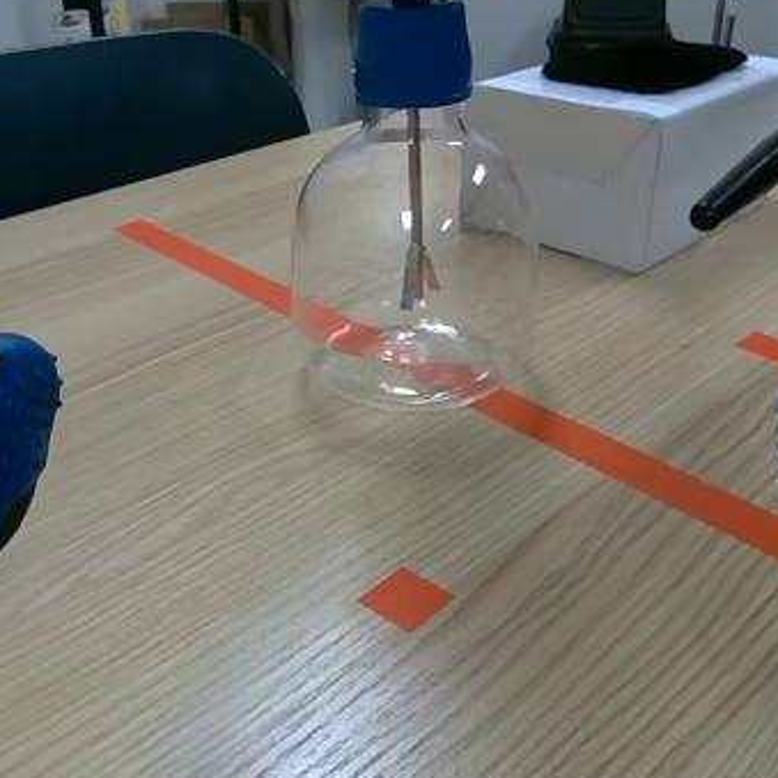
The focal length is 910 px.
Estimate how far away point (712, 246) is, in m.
0.470
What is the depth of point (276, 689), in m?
0.228
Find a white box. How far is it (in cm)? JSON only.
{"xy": [611, 164], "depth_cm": 42.5}
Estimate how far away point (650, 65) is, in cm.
46.3
